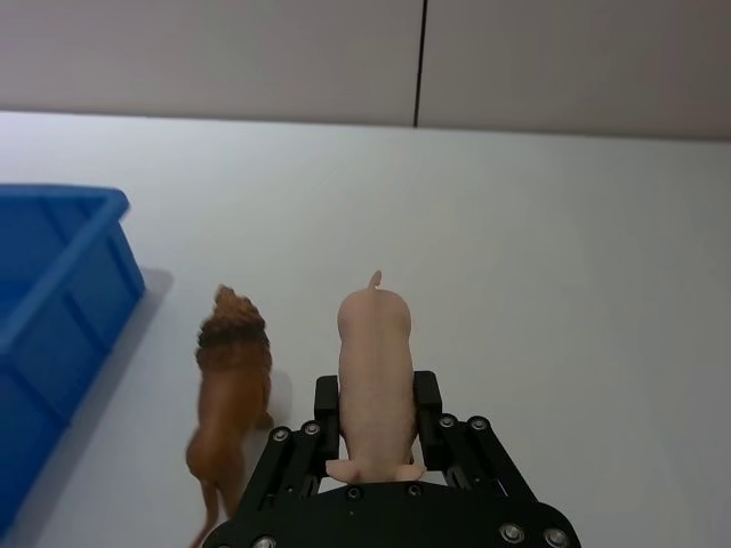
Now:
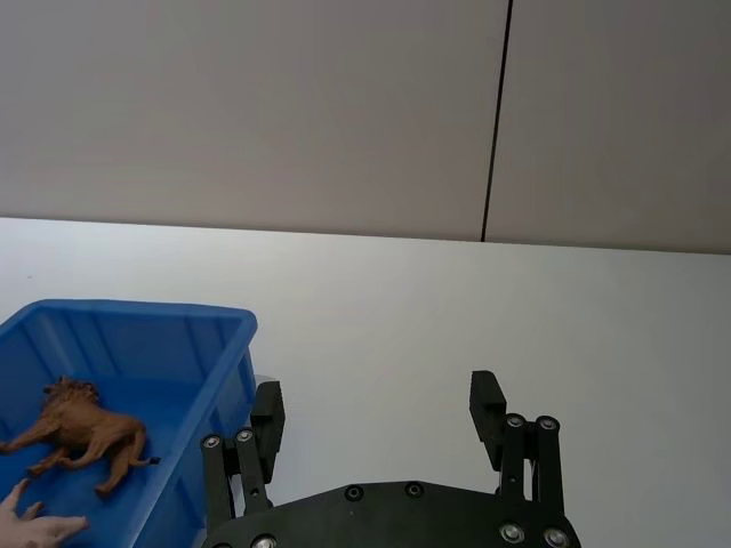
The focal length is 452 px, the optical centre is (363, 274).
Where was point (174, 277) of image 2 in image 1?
[59, 168]
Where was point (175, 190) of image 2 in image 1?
[57, 67]
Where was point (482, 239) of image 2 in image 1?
[414, 123]
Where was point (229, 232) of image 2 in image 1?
[128, 119]
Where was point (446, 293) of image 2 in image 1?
[366, 181]
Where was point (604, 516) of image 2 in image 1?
[502, 392]
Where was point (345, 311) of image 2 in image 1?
[253, 200]
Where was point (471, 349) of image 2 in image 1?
[386, 236]
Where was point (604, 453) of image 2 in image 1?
[511, 333]
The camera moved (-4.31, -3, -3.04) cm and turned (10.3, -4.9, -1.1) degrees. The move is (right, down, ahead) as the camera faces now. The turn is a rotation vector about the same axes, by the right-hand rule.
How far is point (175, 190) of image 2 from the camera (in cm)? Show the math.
Same point in image 1: (57, 67)
Lens distortion: small
Without the rotation = (57, 67) rotated by (-10.3, 4.9, 1.1) degrees = (129, 162)
Shift in x = 129 - 175 = -46 px
Pixels from centre = 129 - 363 = -234 px
Depth = (focal length · move right - pixels from centre · move ahead) / shift = (452 · (-4.31) - (-234) · (-3.04)) / (-46) = (-1948.12 - 711.36) / (-46) = -2659.48 / (-46) = 57.8 cm
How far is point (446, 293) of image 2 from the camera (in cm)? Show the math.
Same point in image 1: (366, 181)
Lens distortion: small
Without the rotation = (366, 181) rotated by (-10.3, 4.9, 1.1) degrees = (405, 264)
Shift in x = 405 - 446 = -41 px
Pixels from centre = 405 - 363 = 42 px
Depth = (focal length · move right - pixels from centre · move ahead) / shift = (452 · (-4.31) - 42 · (-3.04)) / (-41) = (-1948.12 - (-127.68)) / (-41) = -1820.44 / (-41) = 44.4 cm
